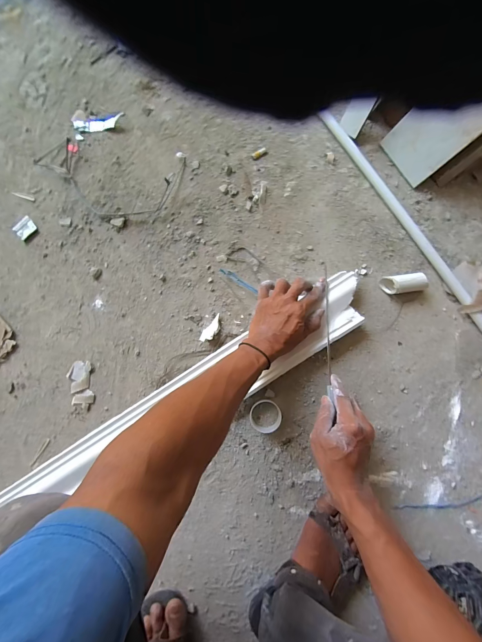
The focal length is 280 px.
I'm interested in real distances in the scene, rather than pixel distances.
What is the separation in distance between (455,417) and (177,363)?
51.1 centimetres

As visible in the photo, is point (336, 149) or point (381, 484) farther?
point (336, 149)

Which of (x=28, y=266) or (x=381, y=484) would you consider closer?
(x=381, y=484)

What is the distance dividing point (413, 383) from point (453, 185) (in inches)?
15.12

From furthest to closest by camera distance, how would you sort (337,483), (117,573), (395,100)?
(395,100) → (337,483) → (117,573)

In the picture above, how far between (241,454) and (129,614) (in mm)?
353

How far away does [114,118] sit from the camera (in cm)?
57.9

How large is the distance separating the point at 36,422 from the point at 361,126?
0.836 metres

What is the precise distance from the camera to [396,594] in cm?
29.7

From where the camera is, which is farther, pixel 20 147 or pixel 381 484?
pixel 20 147

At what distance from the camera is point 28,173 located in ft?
1.913

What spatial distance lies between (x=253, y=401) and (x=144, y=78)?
0.715 metres

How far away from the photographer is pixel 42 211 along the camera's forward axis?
0.572 meters

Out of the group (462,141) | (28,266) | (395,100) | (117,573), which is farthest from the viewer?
(28,266)

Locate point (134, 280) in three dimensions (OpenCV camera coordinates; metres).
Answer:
(-0.211, -0.080, 0.547)

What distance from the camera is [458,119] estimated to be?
45.0 cm

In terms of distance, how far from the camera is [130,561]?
17.4 centimetres

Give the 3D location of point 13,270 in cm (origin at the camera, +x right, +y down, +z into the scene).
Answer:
(-46.4, -10.3, 56.4)

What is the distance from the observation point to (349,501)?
1.165 feet

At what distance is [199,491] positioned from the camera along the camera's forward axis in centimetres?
50.5

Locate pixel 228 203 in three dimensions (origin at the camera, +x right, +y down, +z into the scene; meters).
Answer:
(-0.024, -0.233, 0.546)

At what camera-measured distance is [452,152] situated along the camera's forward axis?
1.543ft

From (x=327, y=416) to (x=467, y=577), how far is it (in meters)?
0.349
